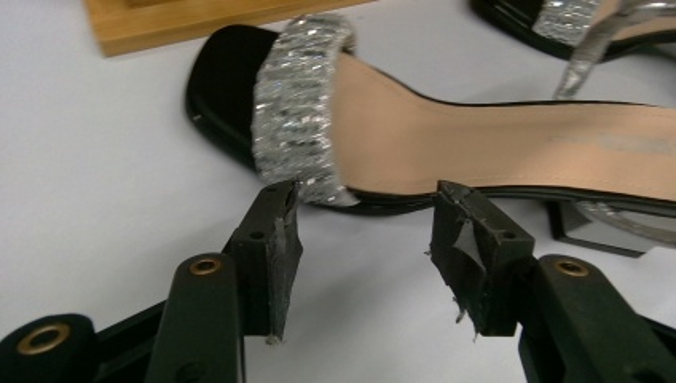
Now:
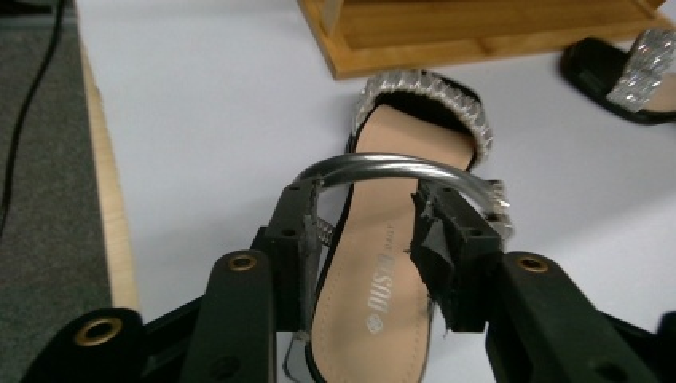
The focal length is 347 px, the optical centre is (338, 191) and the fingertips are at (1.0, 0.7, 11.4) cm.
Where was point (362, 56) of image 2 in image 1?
[145, 15]
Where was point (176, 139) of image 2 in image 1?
out of view
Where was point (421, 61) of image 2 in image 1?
[247, 12]
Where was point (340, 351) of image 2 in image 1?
out of view
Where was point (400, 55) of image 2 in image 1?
[211, 7]
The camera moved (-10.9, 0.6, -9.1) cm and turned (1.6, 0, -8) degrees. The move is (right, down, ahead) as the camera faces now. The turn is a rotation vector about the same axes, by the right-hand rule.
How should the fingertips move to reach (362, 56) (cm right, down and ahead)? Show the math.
Same point in image 1: (145, 15)
Lens distortion: small
Corrected for the turn = (145, 15) rotated by (-1.6, 0, 8) degrees = (173, 2)
Shift in x = 173 − 362 = -189 px
Pixels from centre = 173 − 338 = -165 px
Depth = (focal length × move right − pixels from centre × move ahead) / shift = (347 × (-10.9) − (-165) × (-9.1)) / (-189) = (-3782.3 − 1501.5) / (-189) = -5283.8 / (-189) = 28.0 cm
Right of the camera = (x − centre x) × depth / focal length = (362 − 338) × 28.0 / 347 = 1.9 cm
Down from the camera = (y − centre y) × depth / focal length = (56 − 191) × 28.0 / 347 = -10.9 cm
From the fingertips = (right, down, depth) − fingertips = (1.9, -10.9, 28.0) − (1.0, 0.7, 11.4) = (0.9, -11.6, 16.6) cm
Would the fingertips close on that exact spot? no
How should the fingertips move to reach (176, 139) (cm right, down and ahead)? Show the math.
Same point in image 1: out of view, so can't triangulate
Depth ≈ 22.0 cm
Right of the camera = (x − centre x) × depth / focal length = (176 − 338) × 22.0 / 347 = -10.3 cm
Down from the camera = (y − centre y) × depth / focal length = (139 − 191) × 22.0 / 347 = -3.3 cm
From the fingertips = (right, down, depth) − fingertips = (-10.3, -3.3, 22.0) − (1.0, 0.7, 11.4) = (-11.3, -4.0, 10.6) cm
Would the fingertips close on that exact spot? no
